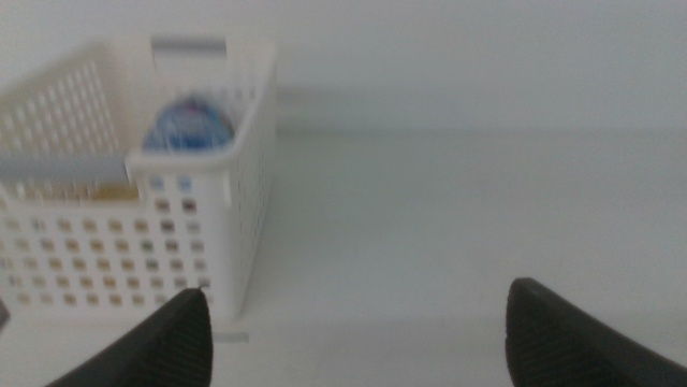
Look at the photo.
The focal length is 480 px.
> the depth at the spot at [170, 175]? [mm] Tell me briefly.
Maybe 258 mm.
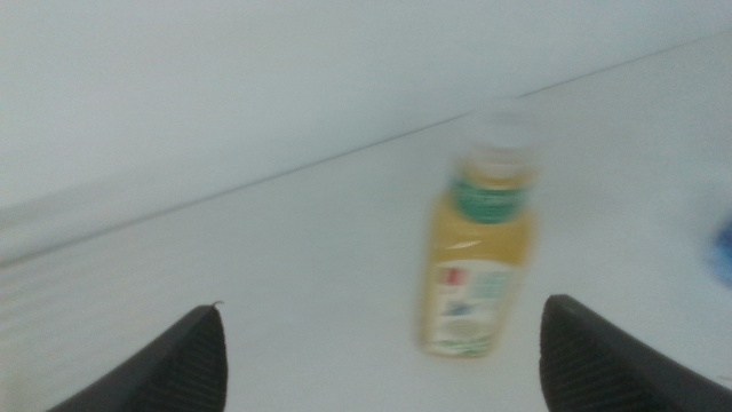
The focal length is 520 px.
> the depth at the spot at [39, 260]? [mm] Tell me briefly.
Maybe 466 mm.
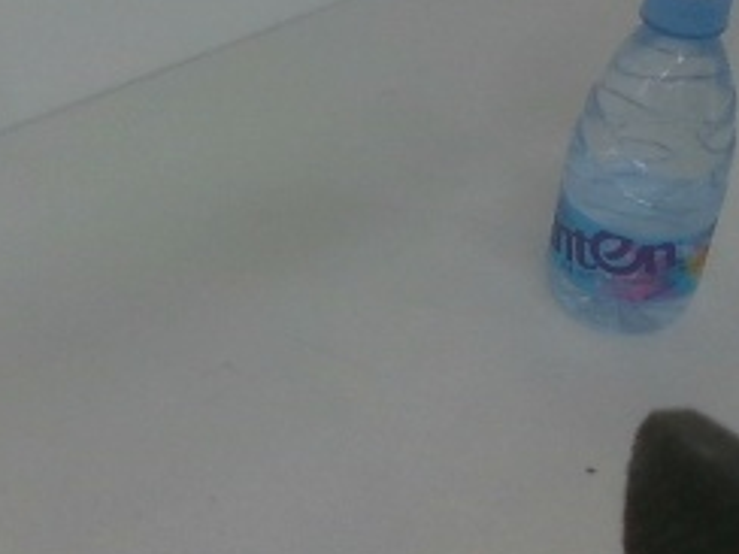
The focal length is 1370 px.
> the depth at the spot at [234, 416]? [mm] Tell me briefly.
Maybe 575 mm.
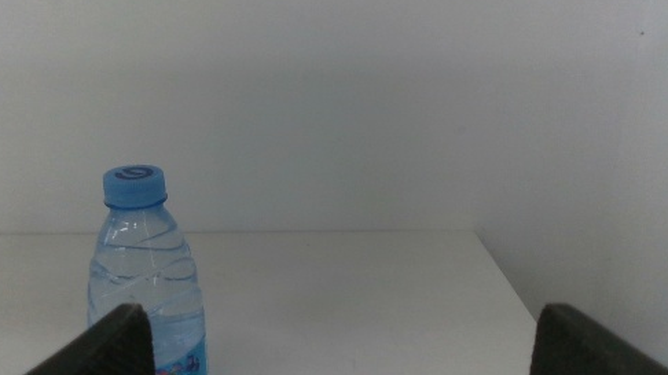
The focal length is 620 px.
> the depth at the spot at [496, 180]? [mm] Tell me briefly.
Maybe 652 mm.
